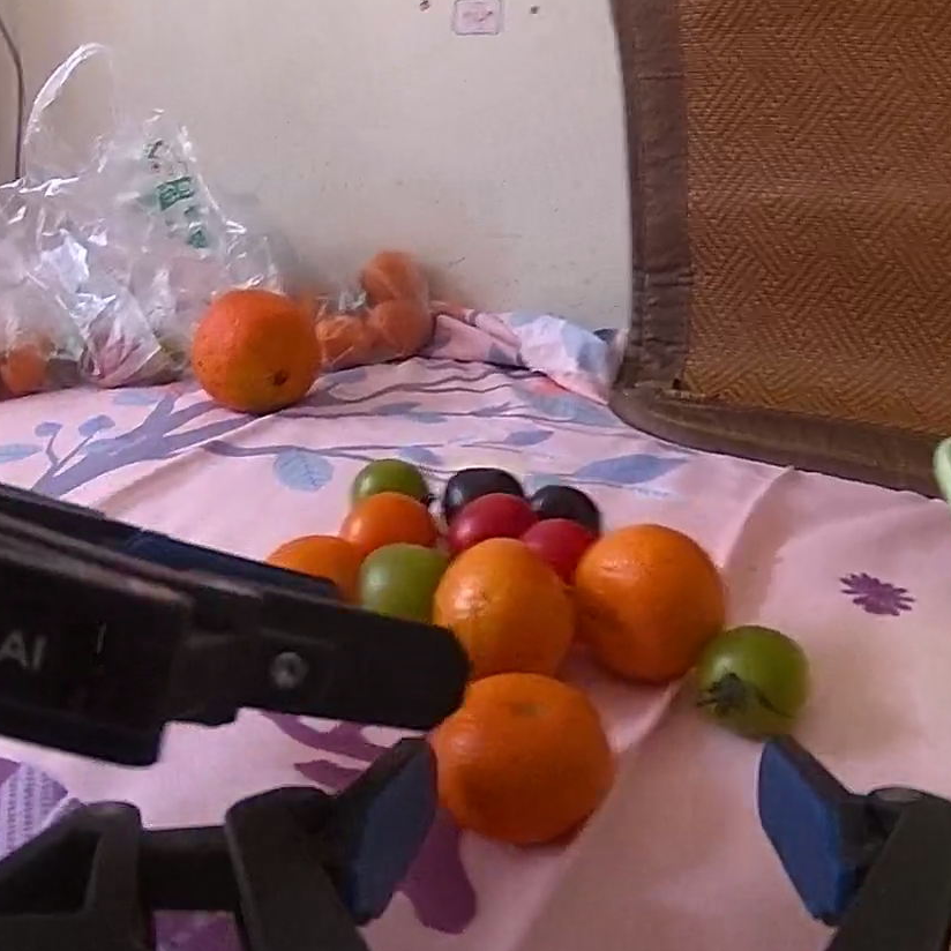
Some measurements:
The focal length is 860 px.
Which edge of the photo, right or left, is the green tomato seen at <751, 673> farther from? Answer: left
If this photo were cut into a left photo and a right photo, which one, right or left, would the plastic bag seen at <84, 271> mostly be missing from? Answer: right
In a 1x2 grid whose cells are indexed by increasing x, which cell contains the green tomato seen at <751, 673>, column 1 or column 0? Answer: column 1
